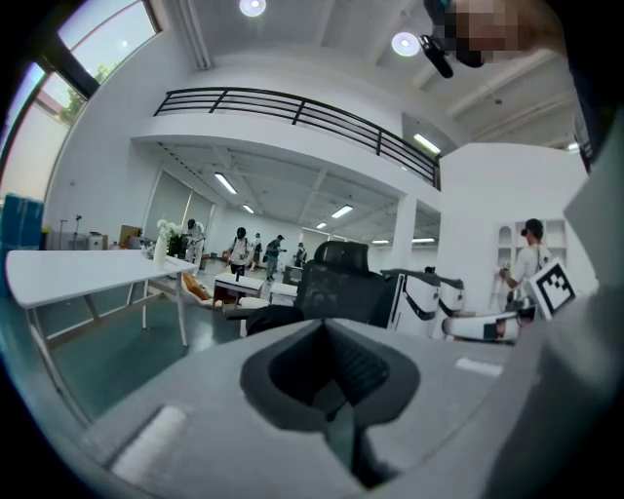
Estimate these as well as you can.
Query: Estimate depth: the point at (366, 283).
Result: 2.3 feet.
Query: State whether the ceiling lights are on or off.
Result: on
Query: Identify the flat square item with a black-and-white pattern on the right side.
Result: It is a printed fiducial marker, similar to a QR code.
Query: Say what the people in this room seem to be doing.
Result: standing and working around a large workspace
